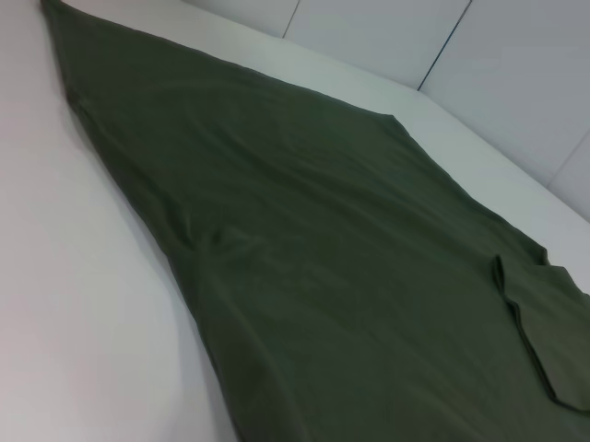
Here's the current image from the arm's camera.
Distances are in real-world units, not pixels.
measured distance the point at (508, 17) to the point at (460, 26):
10.9 cm.
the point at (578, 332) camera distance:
49.6 cm.
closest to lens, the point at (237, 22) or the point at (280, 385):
The point at (280, 385).
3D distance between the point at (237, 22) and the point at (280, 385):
81.7 cm.
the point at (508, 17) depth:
110.0 cm.
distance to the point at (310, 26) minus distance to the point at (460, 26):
-15.5 cm.
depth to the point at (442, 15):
115.2 cm.
